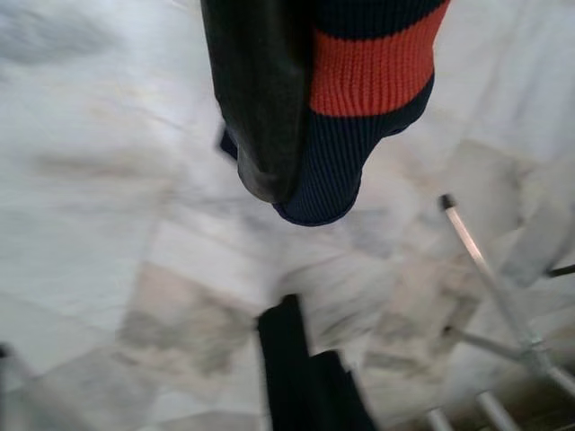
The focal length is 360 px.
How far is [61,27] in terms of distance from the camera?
0.55m

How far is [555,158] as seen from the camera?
0.83 metres

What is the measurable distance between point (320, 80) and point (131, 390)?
1.04 m

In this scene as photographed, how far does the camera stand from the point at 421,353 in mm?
1024

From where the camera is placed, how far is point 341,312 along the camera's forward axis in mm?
905

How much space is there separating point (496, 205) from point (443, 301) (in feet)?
0.93

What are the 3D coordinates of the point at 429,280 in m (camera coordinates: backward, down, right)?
(-0.907, 0.159, 0.361)

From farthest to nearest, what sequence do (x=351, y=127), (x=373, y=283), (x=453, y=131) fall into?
(x=373, y=283), (x=453, y=131), (x=351, y=127)

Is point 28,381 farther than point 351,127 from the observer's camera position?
Yes

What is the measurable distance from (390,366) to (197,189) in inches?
29.64

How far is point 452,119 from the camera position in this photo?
74.7 cm

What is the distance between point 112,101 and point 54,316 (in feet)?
1.66

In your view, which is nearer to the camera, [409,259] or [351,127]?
[351,127]

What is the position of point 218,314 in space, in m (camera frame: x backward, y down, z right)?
(-0.845, 0.228, -0.164)

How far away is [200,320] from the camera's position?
843 millimetres

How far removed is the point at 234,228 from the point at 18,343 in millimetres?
562

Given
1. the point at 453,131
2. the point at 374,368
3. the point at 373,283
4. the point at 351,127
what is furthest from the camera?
the point at 374,368

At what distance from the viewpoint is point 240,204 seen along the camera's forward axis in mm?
737

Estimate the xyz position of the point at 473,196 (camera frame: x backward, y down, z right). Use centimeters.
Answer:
(-82.8, -5.1, 43.2)

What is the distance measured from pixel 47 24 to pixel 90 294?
0.52m

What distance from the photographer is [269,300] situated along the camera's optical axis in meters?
0.85

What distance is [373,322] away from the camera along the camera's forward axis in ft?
3.08
